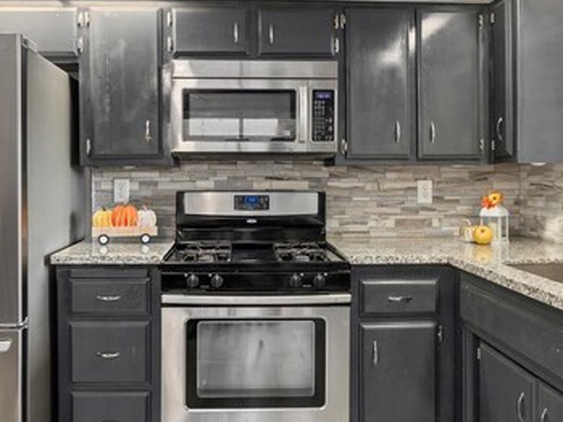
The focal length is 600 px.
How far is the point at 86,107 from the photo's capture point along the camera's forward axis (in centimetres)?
282

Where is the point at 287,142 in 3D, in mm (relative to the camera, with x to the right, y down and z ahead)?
(29, -331, 2876)

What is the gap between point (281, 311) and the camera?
2517 mm

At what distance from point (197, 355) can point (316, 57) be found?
4.93 ft

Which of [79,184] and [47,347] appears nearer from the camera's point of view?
[47,347]

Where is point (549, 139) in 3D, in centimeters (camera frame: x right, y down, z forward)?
(119, -32, 272)

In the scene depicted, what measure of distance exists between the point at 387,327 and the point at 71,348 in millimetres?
1342

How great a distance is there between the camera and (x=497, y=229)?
9.87 ft

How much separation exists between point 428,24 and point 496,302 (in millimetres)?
1467

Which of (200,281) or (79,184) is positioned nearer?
(200,281)

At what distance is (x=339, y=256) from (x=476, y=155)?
95cm

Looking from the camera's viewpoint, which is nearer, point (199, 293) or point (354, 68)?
point (199, 293)

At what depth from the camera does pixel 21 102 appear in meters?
2.20

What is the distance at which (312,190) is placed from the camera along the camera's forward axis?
3218mm

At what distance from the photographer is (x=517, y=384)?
2.11 meters

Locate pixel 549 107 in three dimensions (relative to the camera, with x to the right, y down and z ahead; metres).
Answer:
(1.19, -0.47, 2.71)

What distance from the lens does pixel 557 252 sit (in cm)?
268

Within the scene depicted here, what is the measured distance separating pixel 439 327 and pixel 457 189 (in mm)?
1005

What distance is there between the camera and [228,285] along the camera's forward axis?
2.52 metres

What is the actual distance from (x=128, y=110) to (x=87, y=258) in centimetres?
76

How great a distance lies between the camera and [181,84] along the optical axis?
2.81 meters
